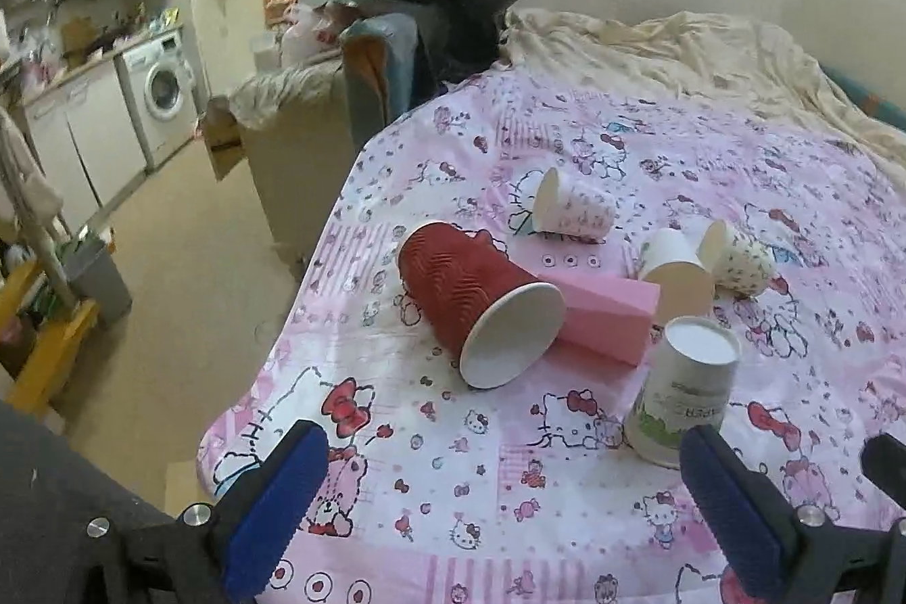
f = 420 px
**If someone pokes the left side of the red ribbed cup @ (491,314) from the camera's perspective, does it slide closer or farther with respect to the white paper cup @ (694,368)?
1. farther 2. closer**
2

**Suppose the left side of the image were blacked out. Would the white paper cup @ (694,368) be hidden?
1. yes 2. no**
2

